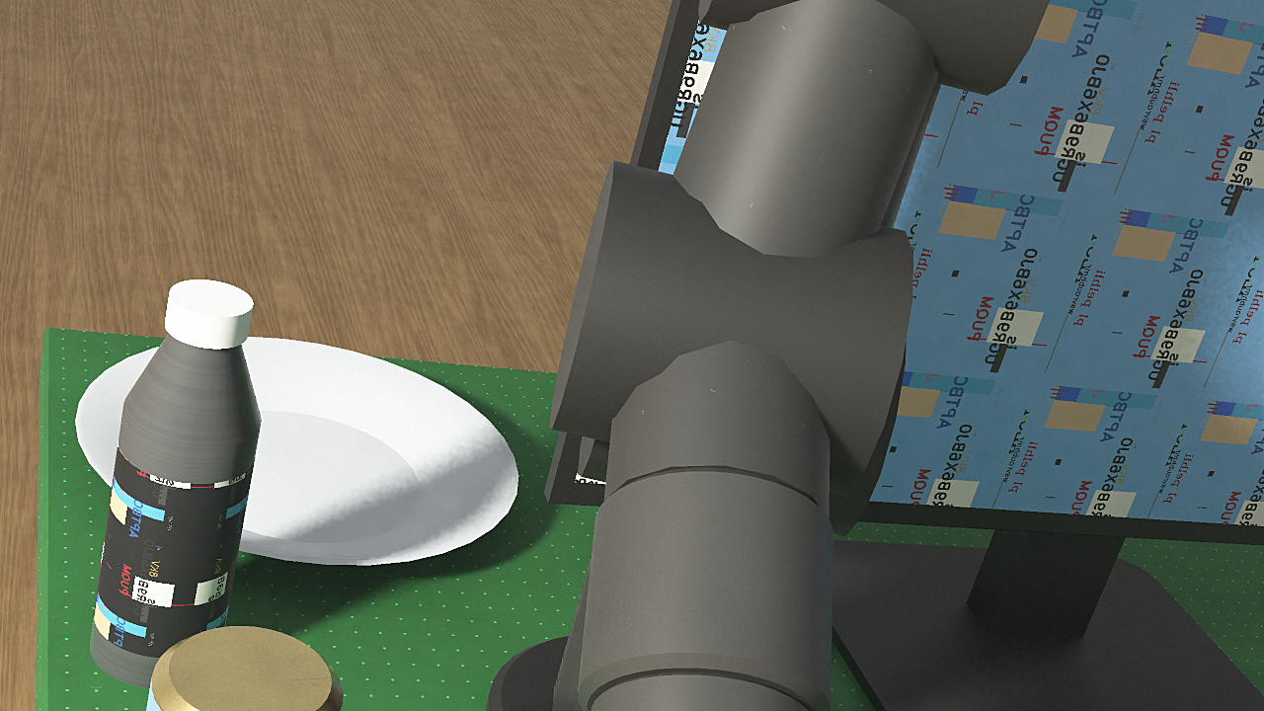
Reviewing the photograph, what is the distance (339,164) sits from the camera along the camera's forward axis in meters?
3.231

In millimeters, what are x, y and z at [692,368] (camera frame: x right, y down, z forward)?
(18, 4, 515)

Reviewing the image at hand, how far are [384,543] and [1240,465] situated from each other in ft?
1.329

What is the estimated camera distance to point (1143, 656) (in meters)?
0.873

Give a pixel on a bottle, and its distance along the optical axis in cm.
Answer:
(178, 485), 64.3 cm

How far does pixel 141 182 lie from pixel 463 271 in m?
0.558

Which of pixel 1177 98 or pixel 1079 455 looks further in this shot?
pixel 1079 455

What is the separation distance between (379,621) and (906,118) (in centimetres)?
34.9

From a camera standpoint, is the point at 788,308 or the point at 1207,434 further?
the point at 1207,434

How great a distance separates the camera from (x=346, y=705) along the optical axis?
70.2 centimetres

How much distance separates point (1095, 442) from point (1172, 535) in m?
0.080

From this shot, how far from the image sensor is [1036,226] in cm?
73.5

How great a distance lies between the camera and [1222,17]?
2.334ft

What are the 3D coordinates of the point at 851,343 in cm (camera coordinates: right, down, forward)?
(6.5, -0.4, 52.1)

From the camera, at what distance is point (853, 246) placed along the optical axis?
53.5cm

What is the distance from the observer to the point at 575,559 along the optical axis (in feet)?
2.763

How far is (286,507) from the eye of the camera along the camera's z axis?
814 mm

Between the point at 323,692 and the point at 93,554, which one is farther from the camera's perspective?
the point at 93,554
